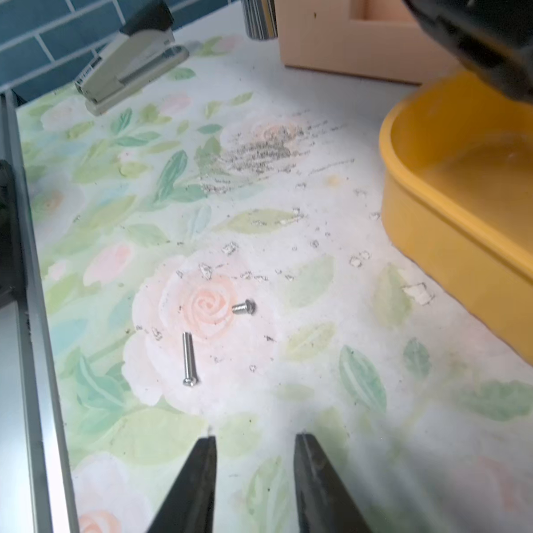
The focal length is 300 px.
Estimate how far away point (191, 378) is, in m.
0.185
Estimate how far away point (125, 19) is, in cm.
49.2
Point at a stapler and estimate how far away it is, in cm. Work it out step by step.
Location: (136, 60)
Edges: (76, 90), (172, 28)
Size in the image = sqrt((172 - 76)^2 + (90 - 28)^2) = 114 px
Actual size ≈ 14.4 cm
Distance from the camera = focal length * actual size / size in the image = 300 * 14.4 / 114 = 37.9 cm
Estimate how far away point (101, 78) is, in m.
0.364
